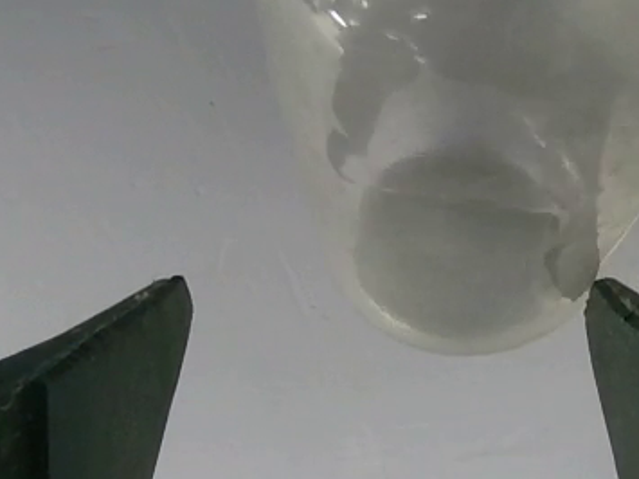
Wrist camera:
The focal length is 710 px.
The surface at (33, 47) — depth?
The camera is separated from the surface at (33, 47) by 176 mm.
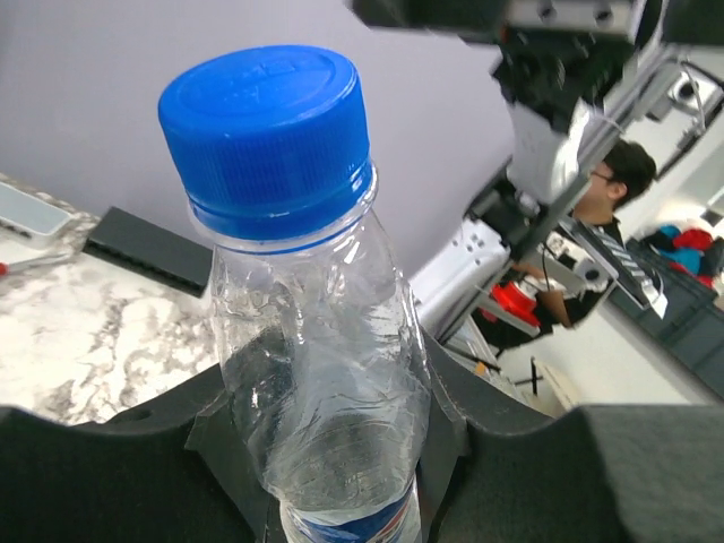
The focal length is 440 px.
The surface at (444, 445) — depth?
The camera is separated from the surface at (444, 445) by 74 mm.
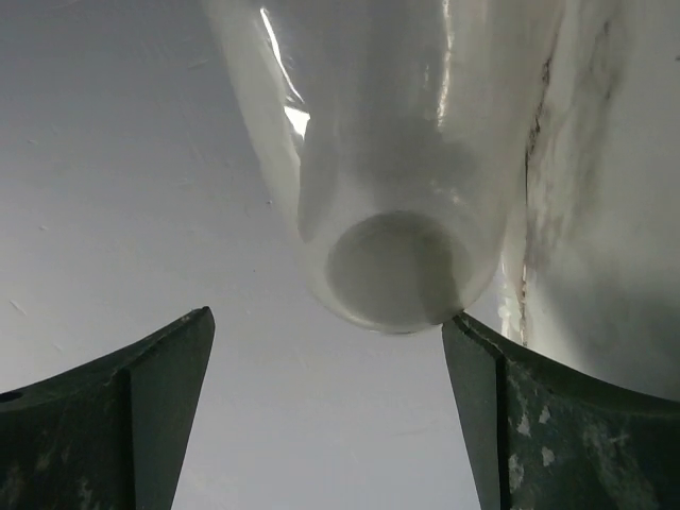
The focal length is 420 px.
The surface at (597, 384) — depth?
The camera is separated from the surface at (597, 384) by 75 mm.
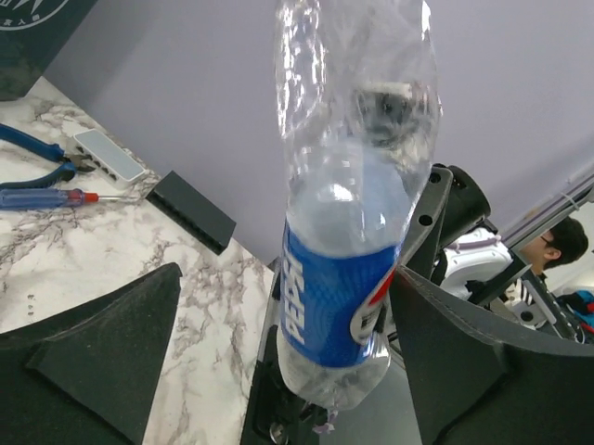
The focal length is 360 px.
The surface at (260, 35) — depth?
The camera is separated from the surface at (260, 35) by 609 mm.
